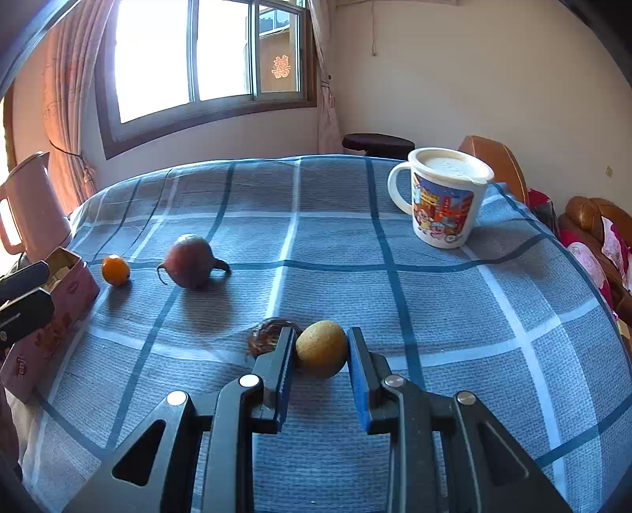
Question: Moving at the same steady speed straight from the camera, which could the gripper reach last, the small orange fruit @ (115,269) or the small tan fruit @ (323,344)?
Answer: the small orange fruit

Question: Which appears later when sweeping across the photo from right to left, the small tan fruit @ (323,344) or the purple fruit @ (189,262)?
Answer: the purple fruit

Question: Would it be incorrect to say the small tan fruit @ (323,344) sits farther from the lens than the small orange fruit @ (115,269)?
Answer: yes

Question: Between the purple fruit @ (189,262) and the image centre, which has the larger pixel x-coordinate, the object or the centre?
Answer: the centre

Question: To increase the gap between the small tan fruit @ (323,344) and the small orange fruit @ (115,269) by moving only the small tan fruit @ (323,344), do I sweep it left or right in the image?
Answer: right

